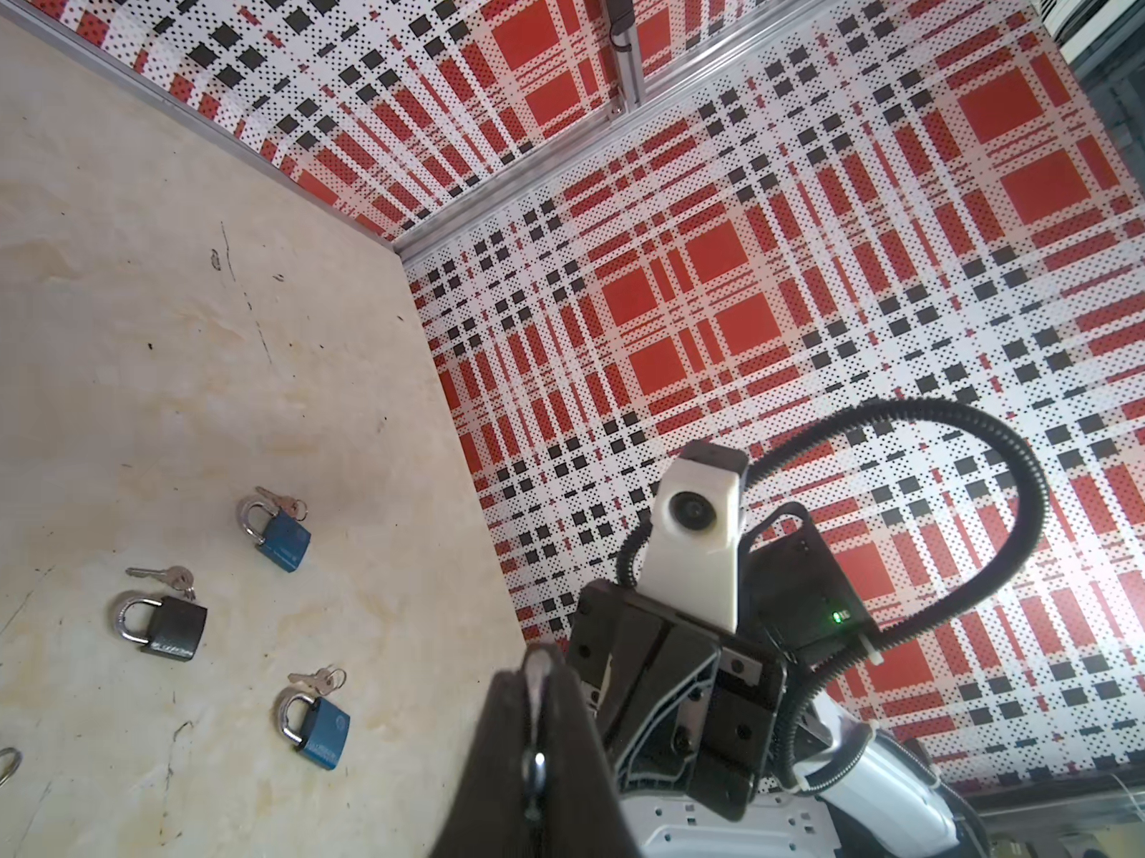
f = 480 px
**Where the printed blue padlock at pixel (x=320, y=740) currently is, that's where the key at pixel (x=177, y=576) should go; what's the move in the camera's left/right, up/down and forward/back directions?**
Right: 0.081m, then down: 0.127m, then forward: 0.038m

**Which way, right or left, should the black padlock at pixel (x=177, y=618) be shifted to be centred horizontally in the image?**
Right

